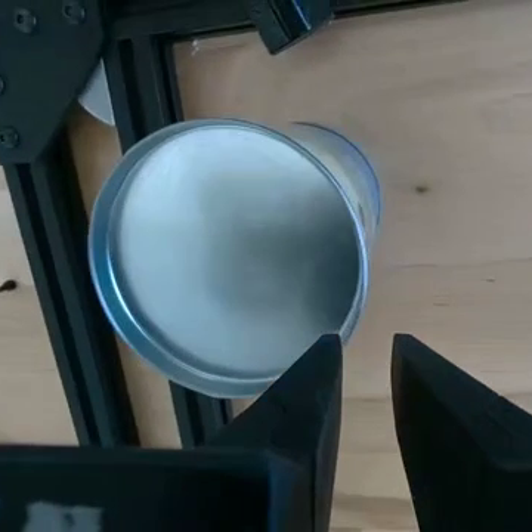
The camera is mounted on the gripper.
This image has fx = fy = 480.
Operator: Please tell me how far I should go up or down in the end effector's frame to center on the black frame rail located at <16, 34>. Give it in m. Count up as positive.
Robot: 0.078
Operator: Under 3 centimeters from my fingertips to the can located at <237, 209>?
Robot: no
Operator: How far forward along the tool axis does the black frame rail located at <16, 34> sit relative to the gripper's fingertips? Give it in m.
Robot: 0.100
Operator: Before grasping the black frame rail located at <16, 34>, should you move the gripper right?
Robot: no
